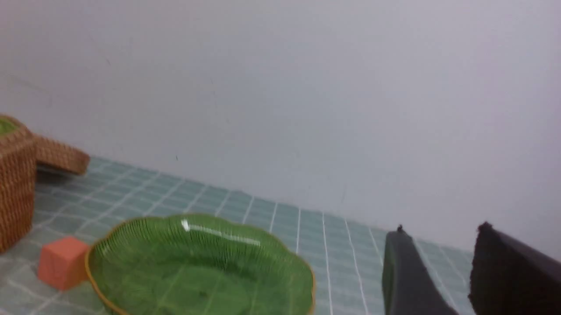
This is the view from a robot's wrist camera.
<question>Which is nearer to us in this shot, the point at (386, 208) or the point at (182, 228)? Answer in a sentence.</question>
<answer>When the point at (386, 208) and the point at (182, 228) are compared by distance to the camera, the closer is the point at (182, 228).</answer>
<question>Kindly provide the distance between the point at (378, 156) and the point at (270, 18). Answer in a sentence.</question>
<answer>The distance from the point at (378, 156) to the point at (270, 18) is 312 millimeters.</answer>
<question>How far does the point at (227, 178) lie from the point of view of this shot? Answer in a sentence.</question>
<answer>From the viewpoint of this photo, the point at (227, 178) is 777 millimeters away.</answer>
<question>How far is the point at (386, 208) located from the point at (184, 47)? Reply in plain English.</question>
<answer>Straight-line distance, the point at (386, 208) to the point at (184, 47): 477 millimeters.</answer>
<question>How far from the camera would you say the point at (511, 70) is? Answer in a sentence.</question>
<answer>The point at (511, 70) sits 666 millimeters from the camera.</answer>
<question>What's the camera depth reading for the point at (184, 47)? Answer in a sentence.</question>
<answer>Along the camera's viewing axis, the point at (184, 47) is 713 millimeters out.</answer>
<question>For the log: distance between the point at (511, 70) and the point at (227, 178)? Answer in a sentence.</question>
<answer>The straight-line distance between the point at (511, 70) and the point at (227, 178) is 536 millimeters.</answer>
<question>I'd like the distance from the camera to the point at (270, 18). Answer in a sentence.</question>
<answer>The point at (270, 18) is at a depth of 679 millimeters.</answer>
